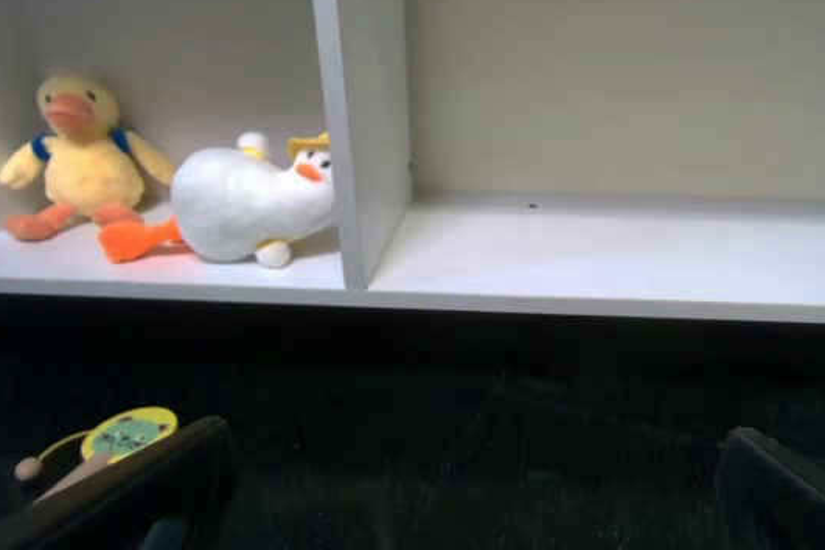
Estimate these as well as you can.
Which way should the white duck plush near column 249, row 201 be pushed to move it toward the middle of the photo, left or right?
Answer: right
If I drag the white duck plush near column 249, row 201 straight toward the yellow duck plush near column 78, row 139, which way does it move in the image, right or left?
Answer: left
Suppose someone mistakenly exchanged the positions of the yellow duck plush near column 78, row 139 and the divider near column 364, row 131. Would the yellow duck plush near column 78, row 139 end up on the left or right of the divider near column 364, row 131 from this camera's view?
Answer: right
